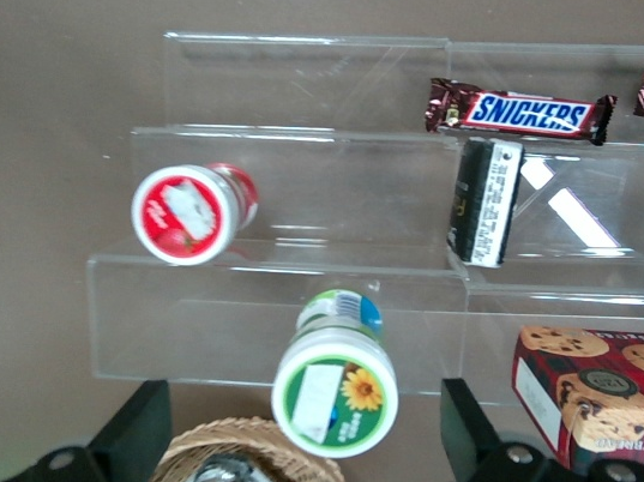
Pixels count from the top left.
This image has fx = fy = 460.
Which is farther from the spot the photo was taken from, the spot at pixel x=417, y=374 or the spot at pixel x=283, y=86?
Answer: The spot at pixel x=283, y=86
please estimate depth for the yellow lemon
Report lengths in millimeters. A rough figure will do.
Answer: Not in the image
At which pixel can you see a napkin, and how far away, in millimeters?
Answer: Not in view
